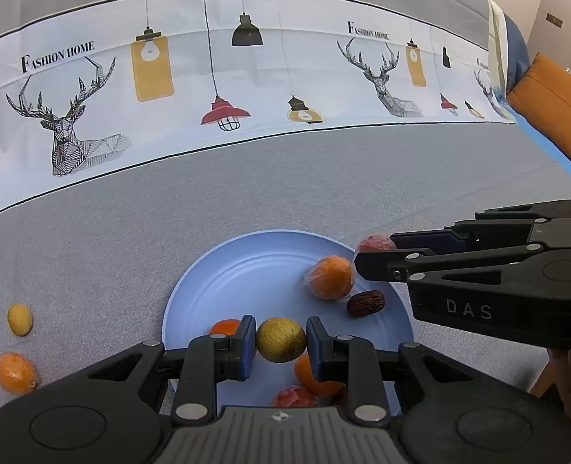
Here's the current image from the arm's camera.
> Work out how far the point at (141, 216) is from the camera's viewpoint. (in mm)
Around 303 mm.
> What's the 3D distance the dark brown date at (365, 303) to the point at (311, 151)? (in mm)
Straight line: 253 mm.
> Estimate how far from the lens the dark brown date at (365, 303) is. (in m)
The dark brown date at (365, 303) sits about 0.247 m away.
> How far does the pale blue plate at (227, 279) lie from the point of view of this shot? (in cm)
The depth is 25.9 cm.
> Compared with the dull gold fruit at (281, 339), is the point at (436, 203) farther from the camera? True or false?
true
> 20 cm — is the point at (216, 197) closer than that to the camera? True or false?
false
